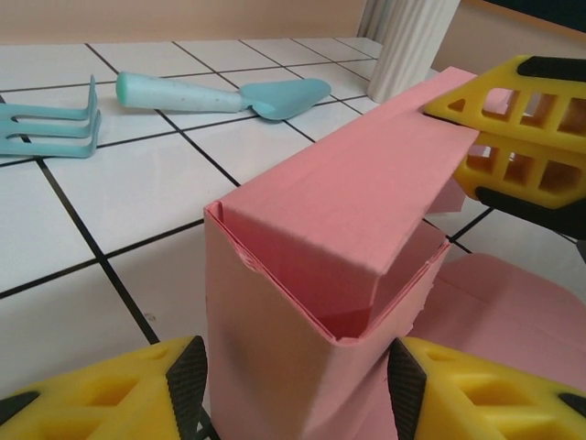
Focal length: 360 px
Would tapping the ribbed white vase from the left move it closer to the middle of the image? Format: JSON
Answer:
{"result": "no"}
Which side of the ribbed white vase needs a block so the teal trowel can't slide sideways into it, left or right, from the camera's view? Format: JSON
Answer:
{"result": "left"}
